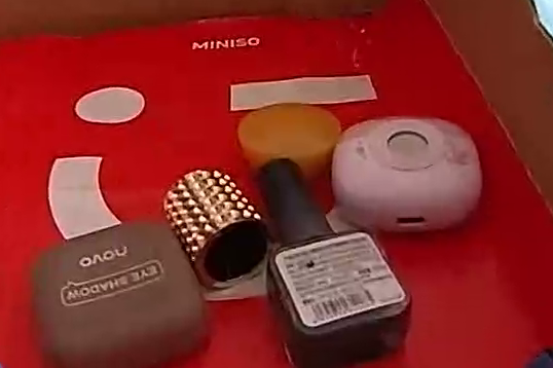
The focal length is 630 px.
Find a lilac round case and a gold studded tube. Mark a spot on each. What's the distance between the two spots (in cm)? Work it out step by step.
Lilac round case: pixel (405, 171), depth: about 19.8 cm
Gold studded tube: pixel (216, 226), depth: about 18.1 cm
Gap in the image plane: about 6.1 cm
Depth gap = 19.8 - 18.1 = 1.7 cm
Straight-line distance = sqrt(gap in the image plane^2 + depth gap^2) = sqrt(6.1^2 + 1.7^2) = 6.3 cm
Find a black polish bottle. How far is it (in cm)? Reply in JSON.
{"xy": [331, 284], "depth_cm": 16.6}
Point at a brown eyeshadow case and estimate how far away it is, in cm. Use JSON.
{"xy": [119, 317], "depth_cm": 16.3}
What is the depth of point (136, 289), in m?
0.170
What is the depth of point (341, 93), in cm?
28.3
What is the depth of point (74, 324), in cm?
16.1
